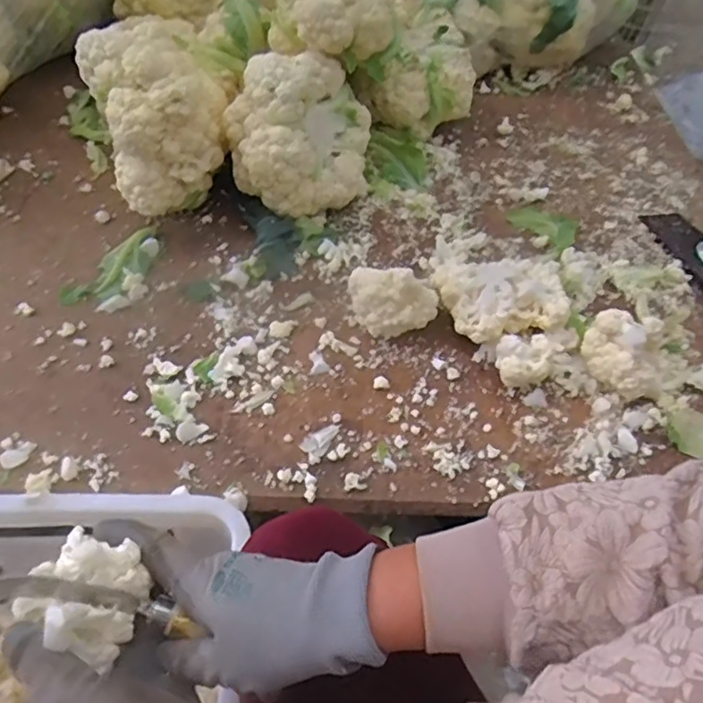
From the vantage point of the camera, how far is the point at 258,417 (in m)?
0.582

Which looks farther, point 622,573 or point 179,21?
point 179,21

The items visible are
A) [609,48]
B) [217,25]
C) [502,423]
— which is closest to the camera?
[502,423]

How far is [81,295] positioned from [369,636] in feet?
1.646

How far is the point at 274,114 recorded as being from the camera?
2.081ft

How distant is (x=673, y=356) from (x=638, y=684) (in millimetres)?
504

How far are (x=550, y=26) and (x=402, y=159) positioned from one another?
30.6 cm

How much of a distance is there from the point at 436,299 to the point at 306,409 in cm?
18.3

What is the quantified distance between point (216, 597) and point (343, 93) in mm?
582

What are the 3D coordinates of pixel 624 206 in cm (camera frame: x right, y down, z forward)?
(35.9, -19.1, 80.9)

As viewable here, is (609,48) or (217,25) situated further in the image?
(609,48)

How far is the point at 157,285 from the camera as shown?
67.0 cm

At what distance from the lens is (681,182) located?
83.6cm

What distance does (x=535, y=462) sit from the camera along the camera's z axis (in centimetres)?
57.0

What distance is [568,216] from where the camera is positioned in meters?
0.785

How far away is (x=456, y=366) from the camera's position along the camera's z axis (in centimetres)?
63.2

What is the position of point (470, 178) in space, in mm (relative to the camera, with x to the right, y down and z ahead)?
(159, -231, 821)

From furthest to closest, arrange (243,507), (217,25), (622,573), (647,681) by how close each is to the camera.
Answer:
(217,25)
(243,507)
(622,573)
(647,681)

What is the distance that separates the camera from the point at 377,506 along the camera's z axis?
54.5 cm

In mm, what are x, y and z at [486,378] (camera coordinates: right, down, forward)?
(137, 28, 628)

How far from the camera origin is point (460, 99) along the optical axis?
798 millimetres

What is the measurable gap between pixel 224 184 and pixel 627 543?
60.2 centimetres

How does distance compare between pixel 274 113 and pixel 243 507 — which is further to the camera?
pixel 274 113
